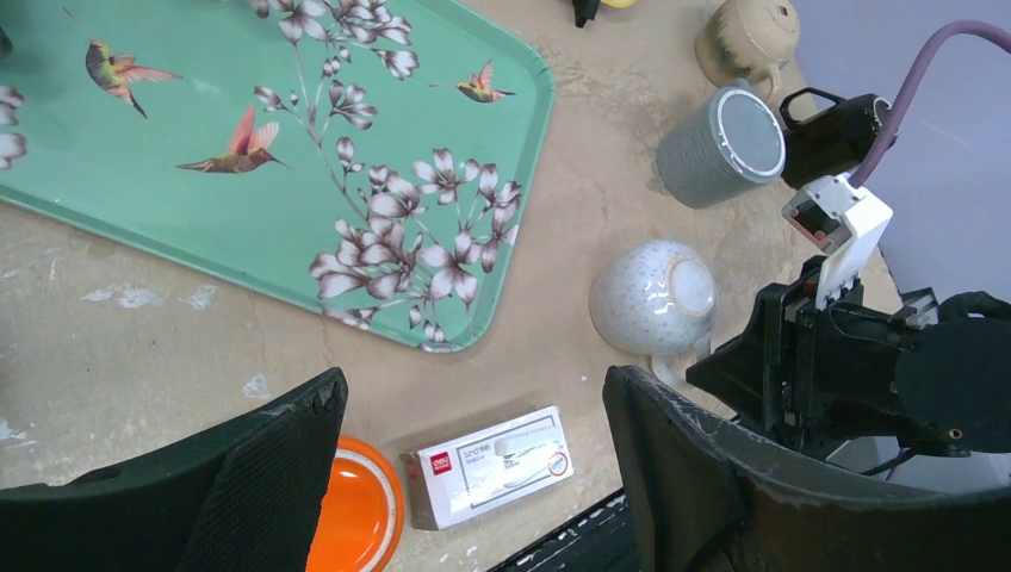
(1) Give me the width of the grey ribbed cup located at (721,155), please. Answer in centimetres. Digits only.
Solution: 12.0
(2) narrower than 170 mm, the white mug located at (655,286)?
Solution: Yes.
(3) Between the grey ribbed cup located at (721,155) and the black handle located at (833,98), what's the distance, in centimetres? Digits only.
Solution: 24.1
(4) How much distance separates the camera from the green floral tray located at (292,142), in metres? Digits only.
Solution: 0.374
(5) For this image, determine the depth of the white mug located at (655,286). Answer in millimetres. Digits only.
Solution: 395
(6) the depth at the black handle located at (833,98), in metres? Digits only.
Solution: 0.592
